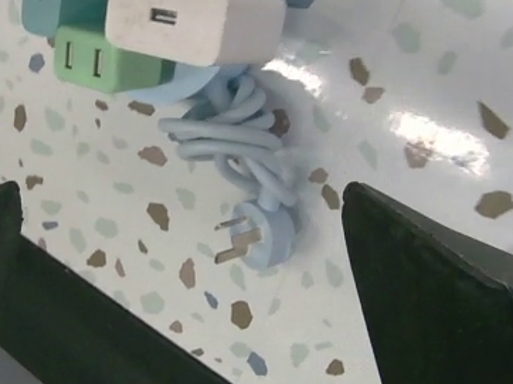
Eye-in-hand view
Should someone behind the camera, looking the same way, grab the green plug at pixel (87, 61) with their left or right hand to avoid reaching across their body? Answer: Left.
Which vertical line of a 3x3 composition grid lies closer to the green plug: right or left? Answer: Left.
